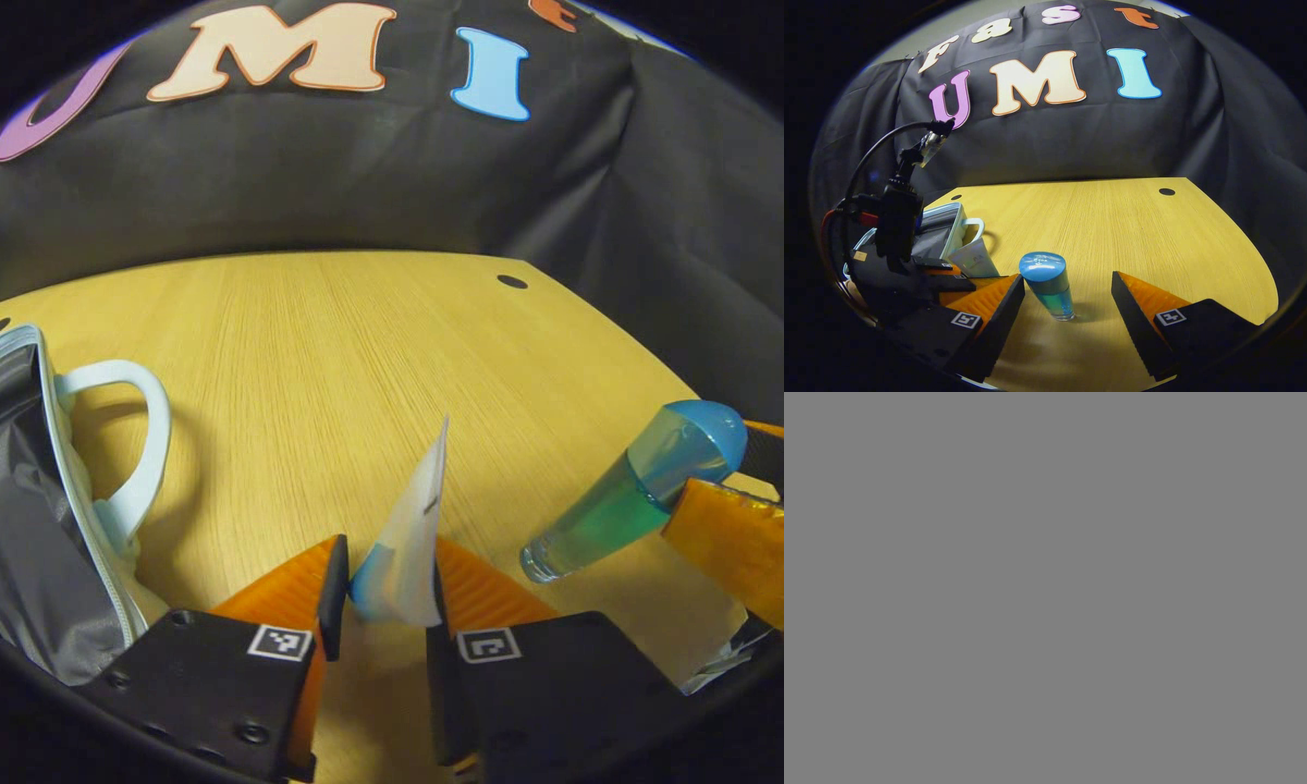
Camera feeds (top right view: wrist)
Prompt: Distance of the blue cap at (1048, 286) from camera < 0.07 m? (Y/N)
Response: N.

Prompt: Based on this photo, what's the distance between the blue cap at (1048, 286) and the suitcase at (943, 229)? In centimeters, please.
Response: Approx. 46 cm.

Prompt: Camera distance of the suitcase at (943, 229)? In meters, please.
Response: Approx. 0.46 m.

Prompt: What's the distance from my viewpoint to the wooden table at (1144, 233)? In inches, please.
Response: Approx. 13 in.

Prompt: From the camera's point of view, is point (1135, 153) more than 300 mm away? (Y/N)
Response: Y.

